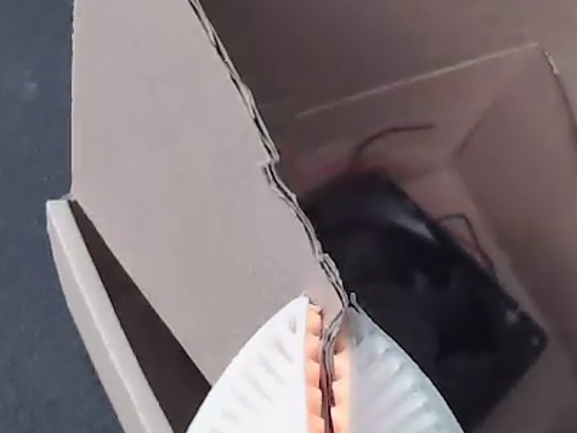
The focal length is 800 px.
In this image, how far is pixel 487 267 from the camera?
32.1cm

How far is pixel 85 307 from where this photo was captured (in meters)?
0.193

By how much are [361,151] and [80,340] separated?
125 mm

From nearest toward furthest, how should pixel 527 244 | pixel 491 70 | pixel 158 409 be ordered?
pixel 158 409
pixel 491 70
pixel 527 244

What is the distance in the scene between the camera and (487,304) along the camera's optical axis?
28.9cm

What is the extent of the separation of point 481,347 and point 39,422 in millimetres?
164

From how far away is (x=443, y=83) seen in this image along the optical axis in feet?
0.881

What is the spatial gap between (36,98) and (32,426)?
0.476 ft

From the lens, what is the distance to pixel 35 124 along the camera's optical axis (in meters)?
0.321

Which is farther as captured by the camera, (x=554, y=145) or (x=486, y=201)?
(x=486, y=201)

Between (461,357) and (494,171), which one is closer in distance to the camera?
(461,357)

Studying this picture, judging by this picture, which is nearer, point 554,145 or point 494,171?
point 554,145

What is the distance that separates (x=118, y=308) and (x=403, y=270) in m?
0.132

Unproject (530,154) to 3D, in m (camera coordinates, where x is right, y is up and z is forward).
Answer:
(0.092, 0.024, 0.292)

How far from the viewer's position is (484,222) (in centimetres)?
32.0

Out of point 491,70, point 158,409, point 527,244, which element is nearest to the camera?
point 158,409

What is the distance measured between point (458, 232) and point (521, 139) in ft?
0.159

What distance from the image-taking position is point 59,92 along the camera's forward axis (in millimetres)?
331

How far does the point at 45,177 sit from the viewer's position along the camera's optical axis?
0.309 m

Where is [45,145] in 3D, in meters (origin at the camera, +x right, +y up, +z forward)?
(-0.103, 0.029, 0.317)

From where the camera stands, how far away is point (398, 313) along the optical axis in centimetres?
28.3

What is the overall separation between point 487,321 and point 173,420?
15.0 centimetres

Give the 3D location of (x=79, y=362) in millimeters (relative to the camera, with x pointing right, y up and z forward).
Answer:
(-77, -53, 274)
